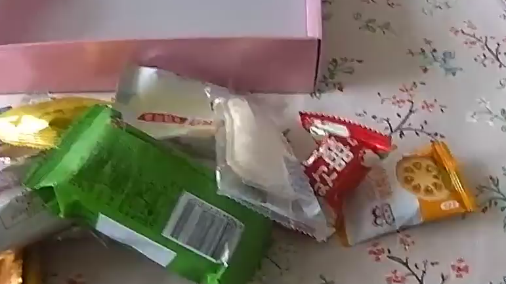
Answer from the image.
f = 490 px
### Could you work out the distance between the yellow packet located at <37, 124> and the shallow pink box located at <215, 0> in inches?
~8 inches

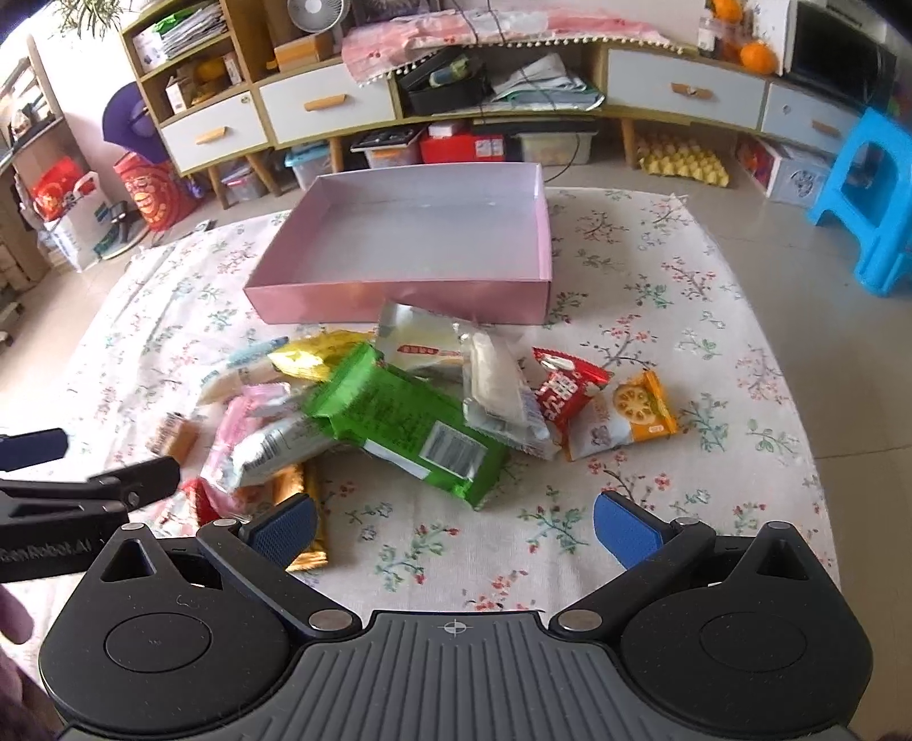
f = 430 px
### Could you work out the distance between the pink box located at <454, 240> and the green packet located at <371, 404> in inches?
~9 inches

